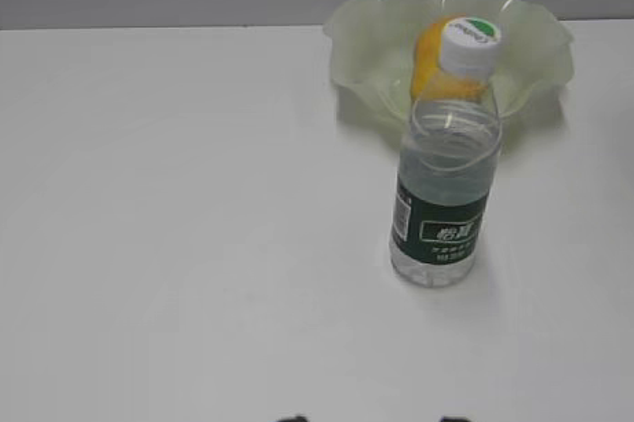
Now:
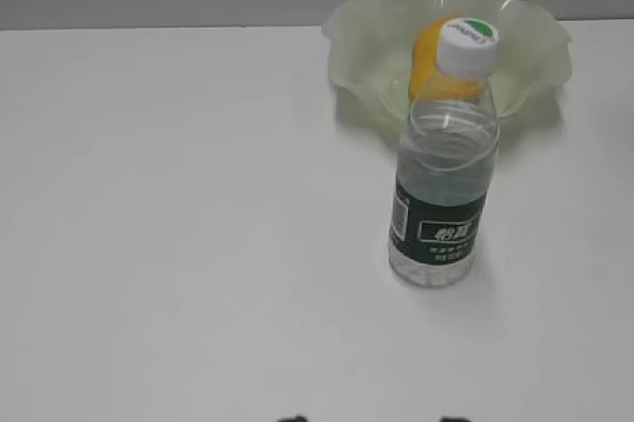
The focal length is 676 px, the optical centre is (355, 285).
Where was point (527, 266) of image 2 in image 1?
[529, 266]
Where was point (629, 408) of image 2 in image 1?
[631, 409]
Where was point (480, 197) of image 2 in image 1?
[482, 198]
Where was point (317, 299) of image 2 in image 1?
[319, 299]
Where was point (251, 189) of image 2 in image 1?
[252, 189]
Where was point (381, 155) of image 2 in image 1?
[382, 155]
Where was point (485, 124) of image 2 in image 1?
[488, 124]
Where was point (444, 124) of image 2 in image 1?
[446, 124]
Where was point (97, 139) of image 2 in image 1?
[98, 139]
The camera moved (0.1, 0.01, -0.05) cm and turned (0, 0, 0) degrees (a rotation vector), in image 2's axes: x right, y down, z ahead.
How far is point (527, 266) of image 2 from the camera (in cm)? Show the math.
In image 1: (529, 266)
Lens distortion: small
Without the rotation = (529, 266) rotated by (0, 0, 0) degrees = (529, 266)
Disparity in x = 529 - 527 = 2 px, too small to triangulate
Depth ≈ 46.8 cm
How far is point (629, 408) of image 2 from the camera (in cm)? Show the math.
In image 1: (631, 409)
Lens distortion: small
Without the rotation = (631, 409) rotated by (0, 0, 0) degrees = (631, 409)
Disparity in x = 631 - 629 = 2 px, too small to triangulate
Depth ≈ 39.4 cm
